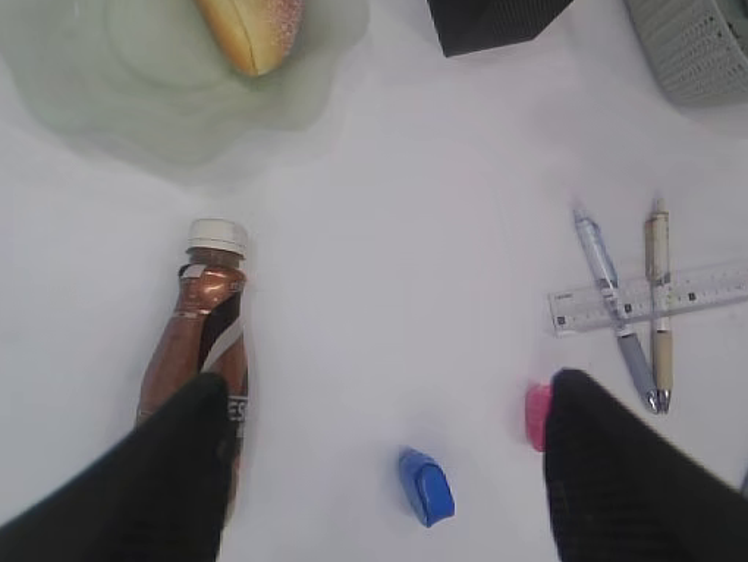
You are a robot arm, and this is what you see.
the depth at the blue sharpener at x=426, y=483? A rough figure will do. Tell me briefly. The distance between the lens and the blue sharpener at x=426, y=483 is 41 centimeters.
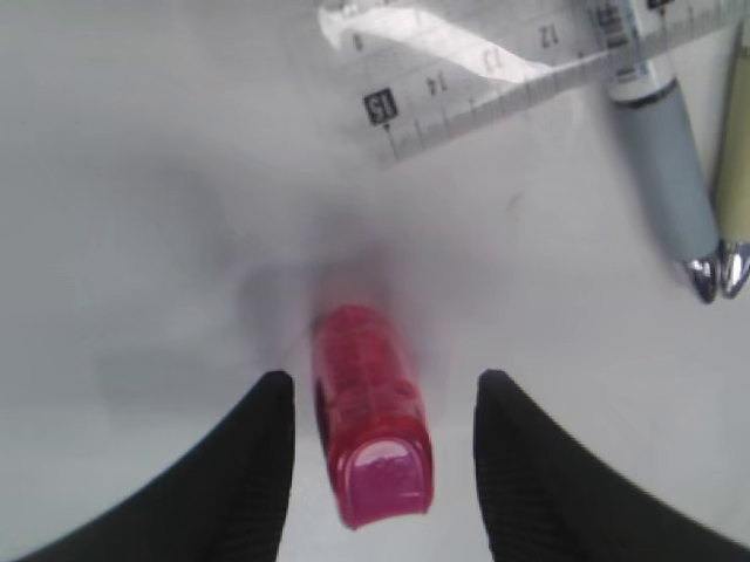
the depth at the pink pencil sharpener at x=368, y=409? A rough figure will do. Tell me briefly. The distance between the lens and the pink pencil sharpener at x=368, y=409 is 10 centimeters.
